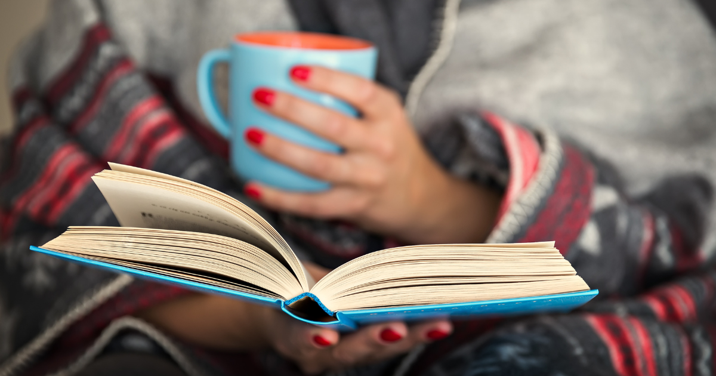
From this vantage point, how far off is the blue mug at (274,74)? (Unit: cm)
approximately 45.4 centimetres
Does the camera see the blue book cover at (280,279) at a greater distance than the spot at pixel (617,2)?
no
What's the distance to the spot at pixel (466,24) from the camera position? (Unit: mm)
approximately 603 millimetres
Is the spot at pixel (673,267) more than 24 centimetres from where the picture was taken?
yes
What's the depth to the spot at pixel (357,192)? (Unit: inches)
approximately 19.6 inches
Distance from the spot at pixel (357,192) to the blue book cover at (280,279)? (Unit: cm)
approximately 17.7 centimetres
